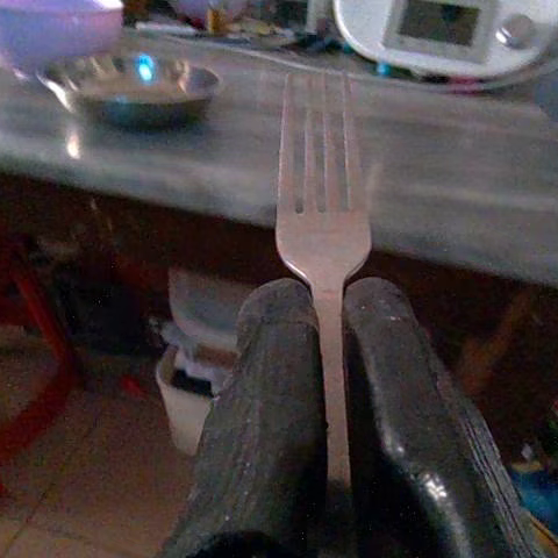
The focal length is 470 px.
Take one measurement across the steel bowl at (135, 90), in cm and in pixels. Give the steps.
Actual span ≈ 12.3 cm
Edges: (52, 90), (217, 90)
Apparent span = 217 - 52 = 165 px
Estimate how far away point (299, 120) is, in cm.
14.4
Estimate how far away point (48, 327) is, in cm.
88.5
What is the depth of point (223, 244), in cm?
31.2
